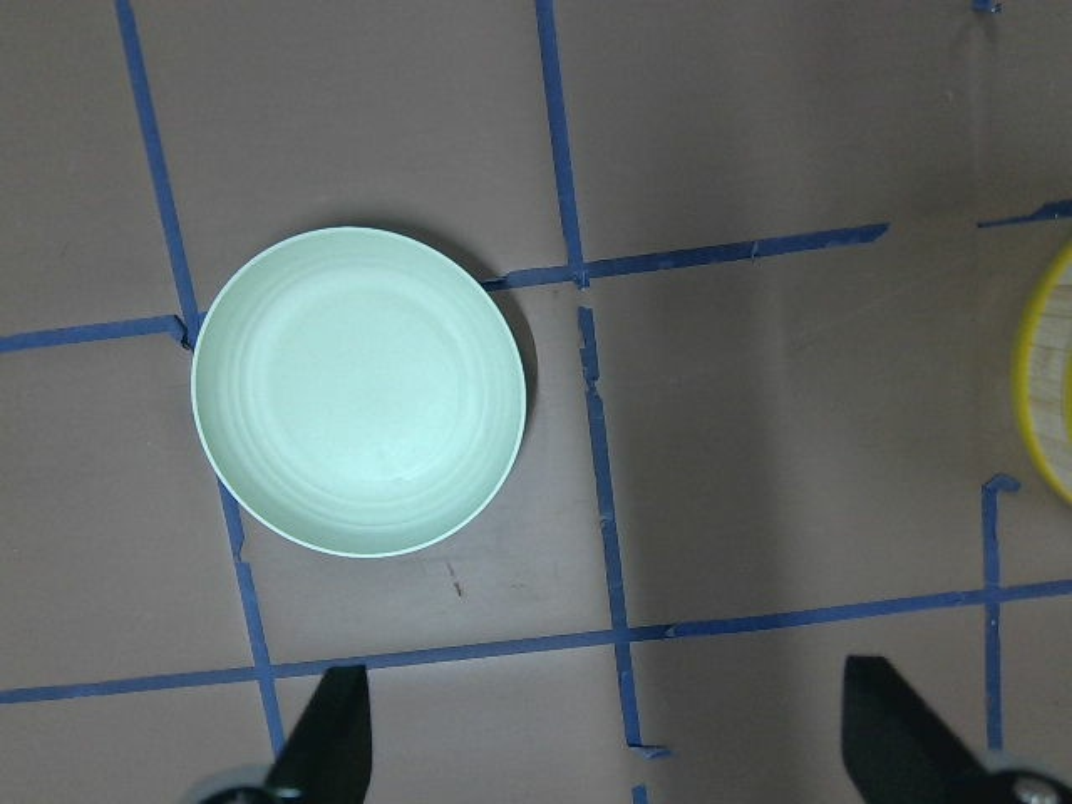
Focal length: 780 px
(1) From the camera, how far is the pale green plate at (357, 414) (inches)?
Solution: From the lens, the pale green plate at (357, 414) is about 19.1 inches away.
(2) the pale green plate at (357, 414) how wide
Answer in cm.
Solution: From the image, the width of the pale green plate at (357, 414) is estimated at 19.9 centimeters.
